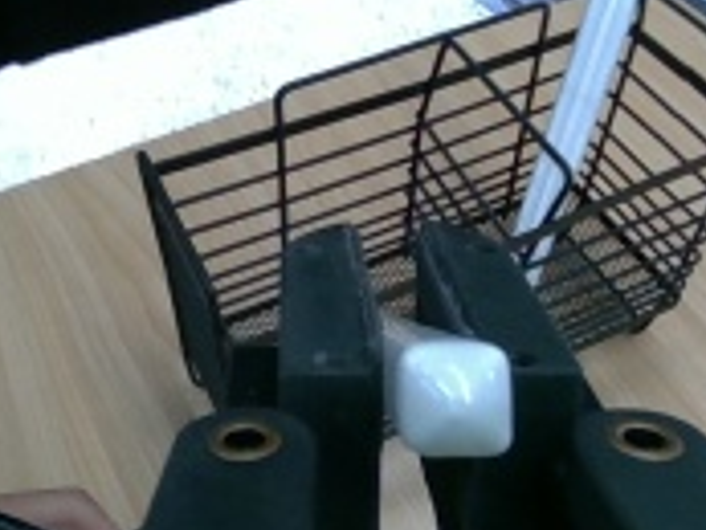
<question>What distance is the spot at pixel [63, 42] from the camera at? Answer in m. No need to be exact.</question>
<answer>1.27 m</answer>
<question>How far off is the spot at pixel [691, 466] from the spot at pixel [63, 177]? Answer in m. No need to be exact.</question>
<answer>0.46 m</answer>
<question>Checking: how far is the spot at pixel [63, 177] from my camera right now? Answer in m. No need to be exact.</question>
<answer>0.48 m</answer>
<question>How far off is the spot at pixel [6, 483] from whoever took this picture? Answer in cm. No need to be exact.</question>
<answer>36 cm</answer>
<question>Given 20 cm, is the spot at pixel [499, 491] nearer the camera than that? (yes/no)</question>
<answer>yes</answer>
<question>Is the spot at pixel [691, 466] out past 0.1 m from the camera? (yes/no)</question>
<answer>no</answer>
